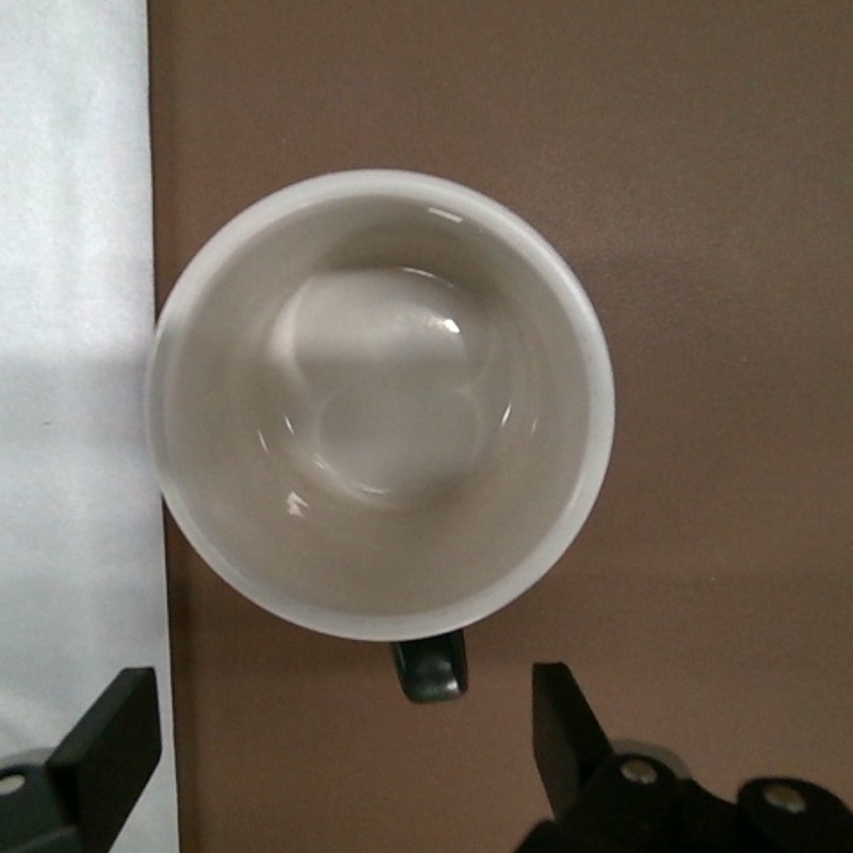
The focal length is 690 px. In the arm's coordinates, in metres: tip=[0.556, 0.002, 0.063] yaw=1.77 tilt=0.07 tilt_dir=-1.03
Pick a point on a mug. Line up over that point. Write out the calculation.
Mug: pixel (381, 409)
Going straight down, the gripper lands at: (372, 575)
Error right in the image ≈ 0.004 m
Error up in the image ≈ 0.057 m
Image right, in the arm's axes = (cos(yaw), sin(yaw)) = (cos(1.77), sin(1.77)) = (-0.198, 0.980)
Image up, in the arm's axes = (-sin(yaw), cos(yaw)) = (-0.980, -0.198)
Move = error right × image right + error up × image up = 0.004 × (-0.198, 0.980) + 0.057 × (-0.980, -0.198) = (-0.057, -0.007) m
New position = tip + move = (0.556, 0.002) + (-0.057, -0.007) = (0.499, -0.005) m
Length of the move = √((-0.057)² + (-0.007)²) = 0.057 m
Lined up before the move (within 0.02 m)? 0.057 ≥ 0.02, so no
